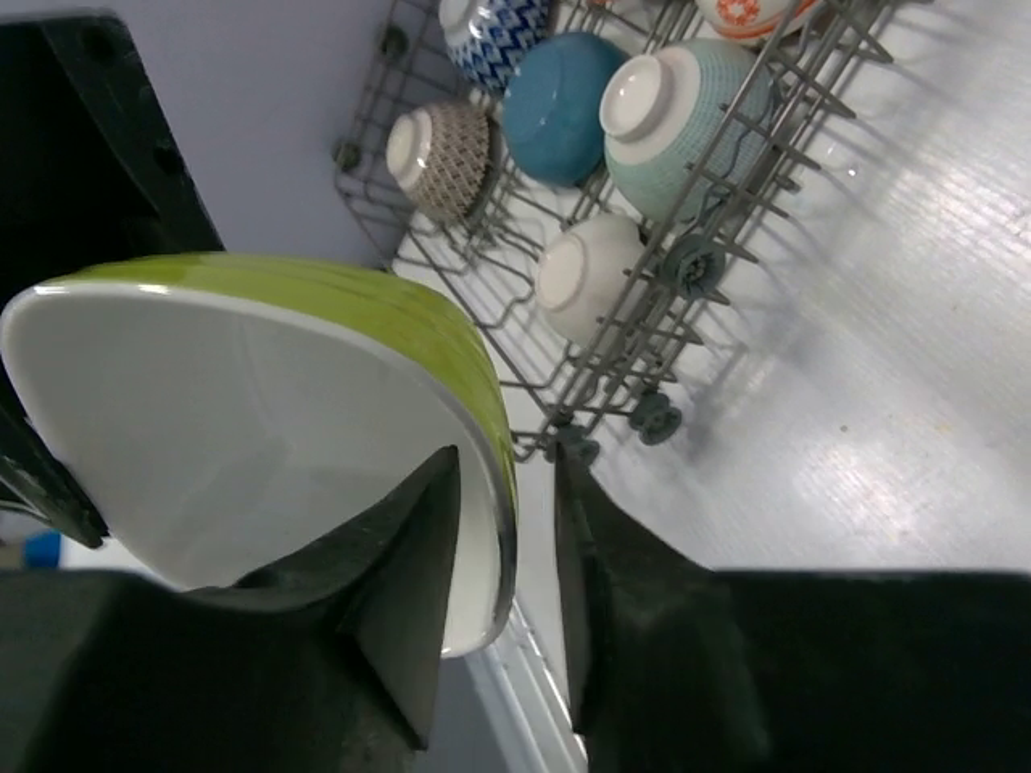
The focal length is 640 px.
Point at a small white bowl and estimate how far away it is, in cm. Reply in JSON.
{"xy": [588, 277], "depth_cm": 41.0}
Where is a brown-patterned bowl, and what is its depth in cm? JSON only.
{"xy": [443, 158], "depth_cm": 57.1}
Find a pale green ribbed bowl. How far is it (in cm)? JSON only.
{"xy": [693, 105], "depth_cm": 34.7}
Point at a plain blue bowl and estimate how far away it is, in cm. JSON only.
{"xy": [566, 105], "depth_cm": 44.5}
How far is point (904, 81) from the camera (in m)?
0.316
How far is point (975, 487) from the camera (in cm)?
27.7
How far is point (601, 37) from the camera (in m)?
0.463
